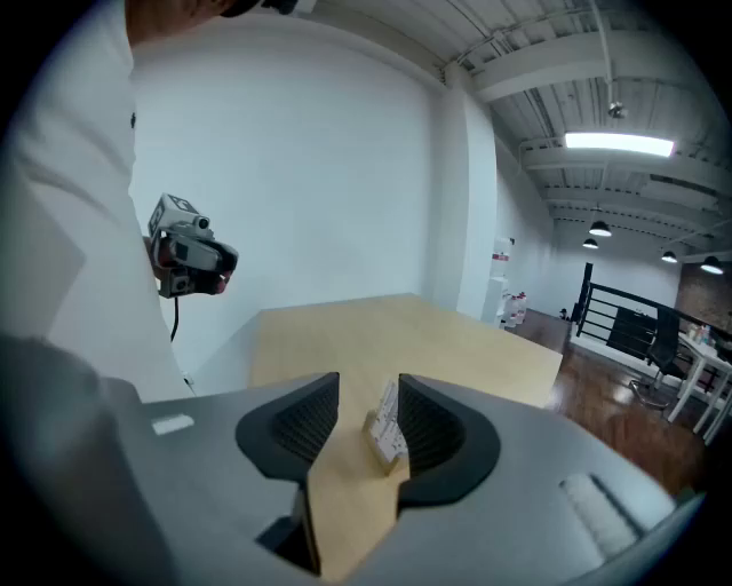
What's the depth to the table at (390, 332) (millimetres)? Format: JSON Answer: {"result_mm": 695}
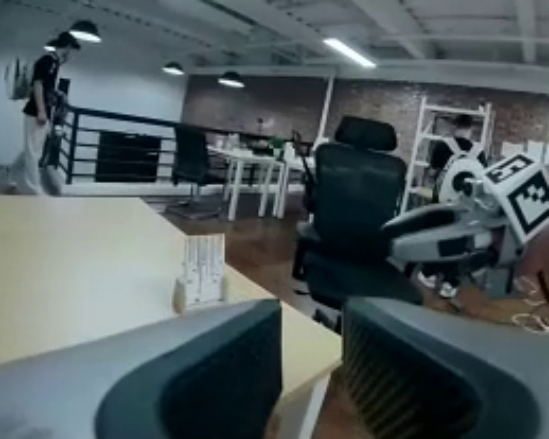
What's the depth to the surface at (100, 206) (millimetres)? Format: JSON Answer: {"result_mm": 1074}
